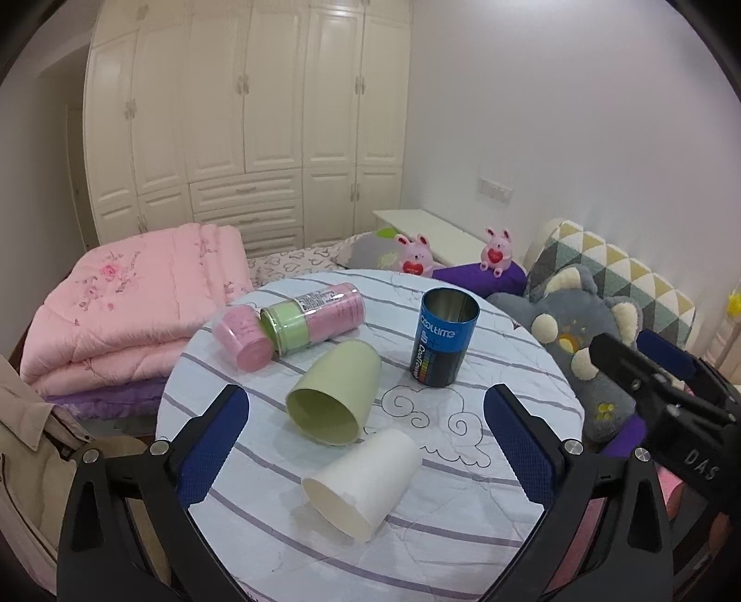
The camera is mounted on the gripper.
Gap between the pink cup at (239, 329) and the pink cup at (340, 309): 50mm
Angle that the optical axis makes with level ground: 33 degrees
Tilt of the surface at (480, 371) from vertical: 90 degrees
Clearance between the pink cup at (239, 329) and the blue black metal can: 170mm
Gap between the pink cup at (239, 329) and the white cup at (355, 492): 172mm
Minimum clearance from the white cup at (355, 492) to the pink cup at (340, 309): 170mm
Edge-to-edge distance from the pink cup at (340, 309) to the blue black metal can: 89mm
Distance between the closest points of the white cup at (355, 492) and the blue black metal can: 107mm
